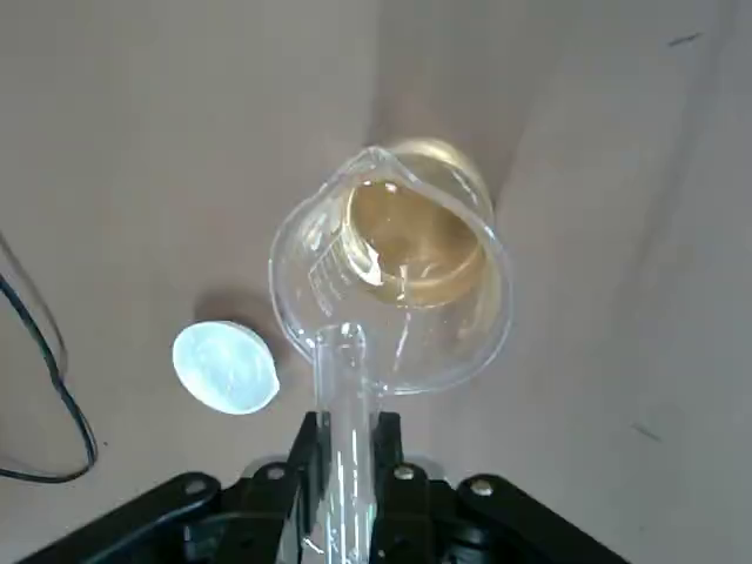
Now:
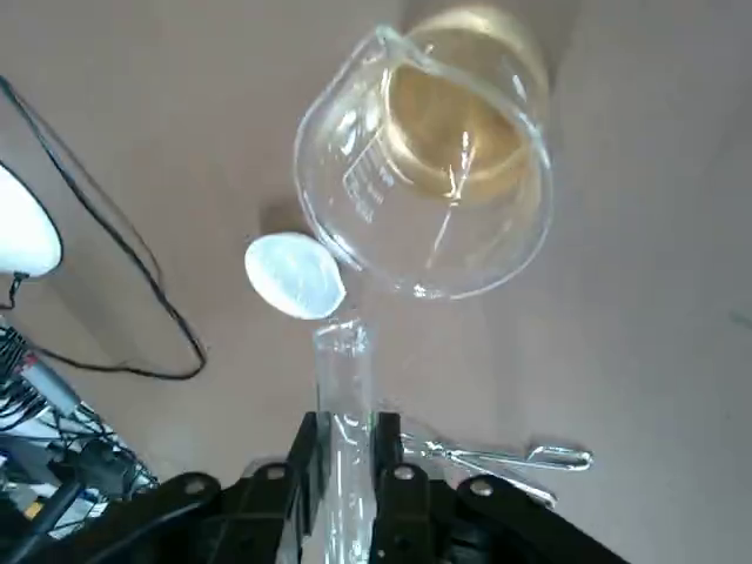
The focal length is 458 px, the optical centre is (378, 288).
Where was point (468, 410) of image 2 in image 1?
hidden
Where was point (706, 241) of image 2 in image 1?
[617, 357]
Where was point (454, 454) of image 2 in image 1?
out of view
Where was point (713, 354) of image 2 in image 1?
[625, 463]
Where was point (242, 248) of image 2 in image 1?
[170, 337]
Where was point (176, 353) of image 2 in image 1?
[65, 448]
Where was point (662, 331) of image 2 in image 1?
[580, 440]
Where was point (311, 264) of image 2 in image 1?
[245, 356]
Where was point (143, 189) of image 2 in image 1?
[69, 262]
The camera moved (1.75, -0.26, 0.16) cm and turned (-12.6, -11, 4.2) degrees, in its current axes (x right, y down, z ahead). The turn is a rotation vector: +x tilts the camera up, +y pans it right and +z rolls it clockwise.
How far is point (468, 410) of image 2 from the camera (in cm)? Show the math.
Same point in image 1: hidden, so can't triangulate
Depth ≈ 36.5 cm
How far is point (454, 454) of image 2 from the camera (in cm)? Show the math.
Same point in image 1: out of view, so can't triangulate
Depth ≈ 41.4 cm
